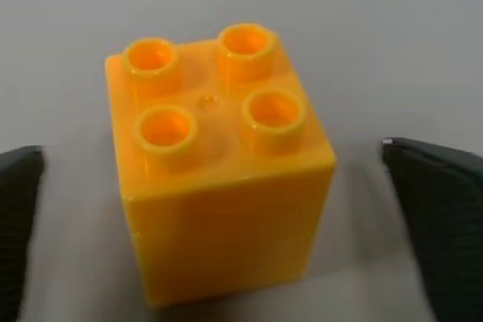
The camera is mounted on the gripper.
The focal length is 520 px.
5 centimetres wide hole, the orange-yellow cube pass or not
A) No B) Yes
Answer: B
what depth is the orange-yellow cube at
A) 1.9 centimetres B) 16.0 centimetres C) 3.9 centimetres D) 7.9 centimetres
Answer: D
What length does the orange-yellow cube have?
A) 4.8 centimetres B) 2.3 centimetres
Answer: A
